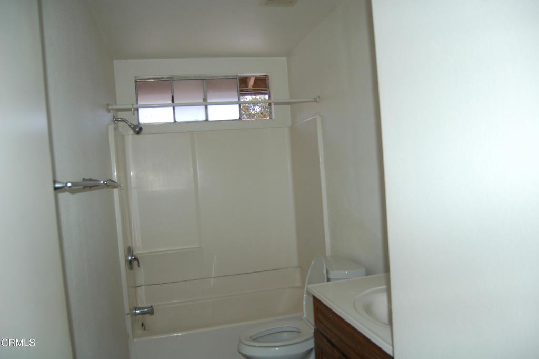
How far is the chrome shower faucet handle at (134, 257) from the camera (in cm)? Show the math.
Edge pixels: (130, 246), (137, 267)
Real span ≈ 17.1 cm
Span in pixels = sqrt((137 - 130)^2 + (267 - 246)^2) = 22 px
Focal length ≈ 400 px
Depth = focal length * real span / span in pixels = 400 * 17.1 / 22 = 310.9 cm
